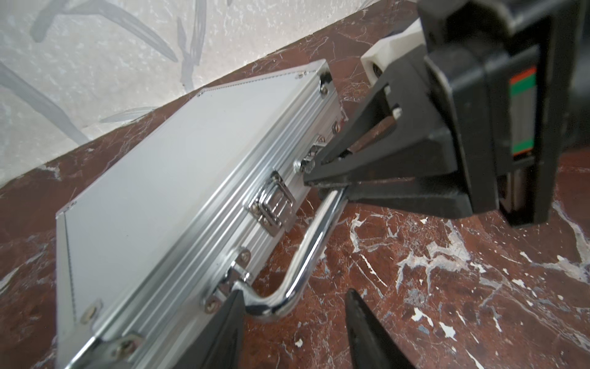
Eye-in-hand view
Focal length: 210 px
Query: Horizontal alignment with the chrome handle located at (319, 243) requires moving which way, left or right?
Result: Right.
Query: What is the depth gap between the gripper fingertips and the chrome handle located at (319, 243), along the approach direction only? No need to be exact. Spell it out.
Result: Two centimetres.
